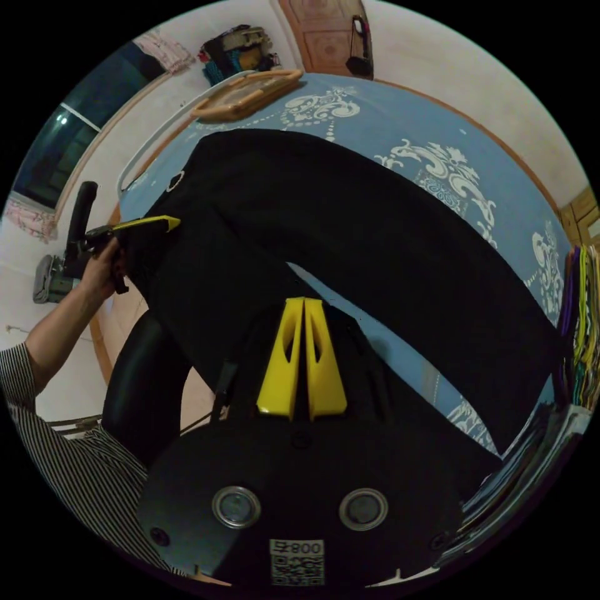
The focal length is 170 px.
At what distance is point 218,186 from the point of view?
0.921 feet

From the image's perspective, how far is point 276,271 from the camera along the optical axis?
0.246 m

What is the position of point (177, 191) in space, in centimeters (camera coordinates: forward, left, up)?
(31.1, 31.1, 28.3)

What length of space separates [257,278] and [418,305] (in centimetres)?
23.0

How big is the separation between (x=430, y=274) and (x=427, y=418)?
208 mm

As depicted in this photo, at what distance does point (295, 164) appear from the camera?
0.254m

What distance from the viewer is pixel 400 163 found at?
238 mm

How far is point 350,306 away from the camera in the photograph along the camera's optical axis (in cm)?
23.3

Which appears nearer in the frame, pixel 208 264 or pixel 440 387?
pixel 440 387

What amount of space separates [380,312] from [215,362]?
258 millimetres

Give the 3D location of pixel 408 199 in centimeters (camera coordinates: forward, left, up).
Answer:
(21.9, -17.0, 17.0)

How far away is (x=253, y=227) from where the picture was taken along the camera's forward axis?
25.6 cm

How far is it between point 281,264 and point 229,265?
8.5 centimetres

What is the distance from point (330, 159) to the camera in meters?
0.243

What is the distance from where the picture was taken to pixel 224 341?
0.248 metres

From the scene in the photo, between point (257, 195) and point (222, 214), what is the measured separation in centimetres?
7.2

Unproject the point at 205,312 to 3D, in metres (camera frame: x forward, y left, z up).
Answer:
(0.258, 0.158, -0.011)

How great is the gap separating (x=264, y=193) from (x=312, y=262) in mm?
152

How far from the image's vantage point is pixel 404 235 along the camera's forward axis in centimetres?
21.6
